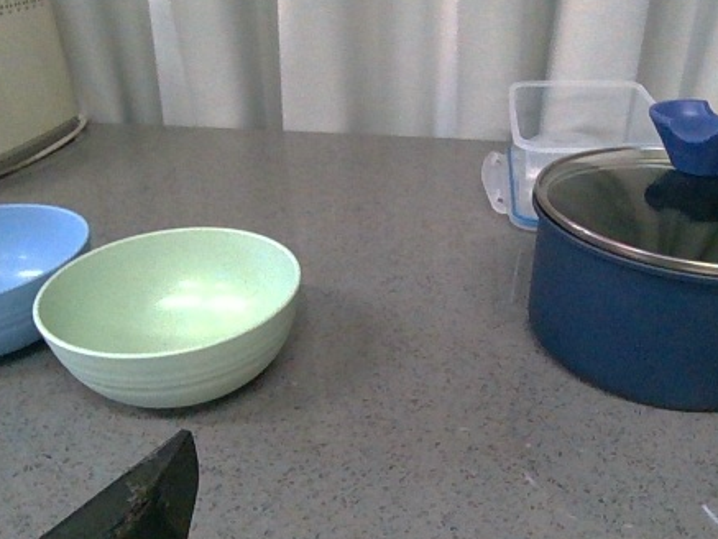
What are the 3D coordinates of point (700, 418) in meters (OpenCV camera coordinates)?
(0.181, 0.079, 0.331)

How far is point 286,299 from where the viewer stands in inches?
13.29

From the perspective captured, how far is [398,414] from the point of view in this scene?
34.2 cm

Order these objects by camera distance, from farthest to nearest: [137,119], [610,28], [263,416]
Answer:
1. [137,119]
2. [610,28]
3. [263,416]

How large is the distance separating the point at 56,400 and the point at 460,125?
545 millimetres

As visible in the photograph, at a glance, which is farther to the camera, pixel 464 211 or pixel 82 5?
pixel 82 5

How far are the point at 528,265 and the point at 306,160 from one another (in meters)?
0.309

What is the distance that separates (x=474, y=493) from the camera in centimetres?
29.1

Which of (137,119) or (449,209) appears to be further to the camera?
(137,119)

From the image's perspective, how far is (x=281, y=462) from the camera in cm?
31.5

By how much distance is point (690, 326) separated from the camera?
1.008 feet

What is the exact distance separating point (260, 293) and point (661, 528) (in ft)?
0.839

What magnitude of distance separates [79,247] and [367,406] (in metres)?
0.194

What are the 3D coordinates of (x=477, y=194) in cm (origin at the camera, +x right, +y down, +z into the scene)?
(11.1, -7.0, 61.4)

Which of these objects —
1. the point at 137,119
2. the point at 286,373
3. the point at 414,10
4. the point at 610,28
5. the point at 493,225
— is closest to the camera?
the point at 286,373

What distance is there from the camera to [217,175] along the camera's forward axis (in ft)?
2.226

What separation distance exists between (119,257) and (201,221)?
176 millimetres

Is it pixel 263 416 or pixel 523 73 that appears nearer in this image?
pixel 263 416

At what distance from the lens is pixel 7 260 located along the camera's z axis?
1.510ft

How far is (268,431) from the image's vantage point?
334 mm

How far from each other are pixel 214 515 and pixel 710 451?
0.789 ft

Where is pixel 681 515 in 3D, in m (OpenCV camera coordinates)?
(0.143, 0.109, 0.275)

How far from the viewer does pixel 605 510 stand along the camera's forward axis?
280 millimetres
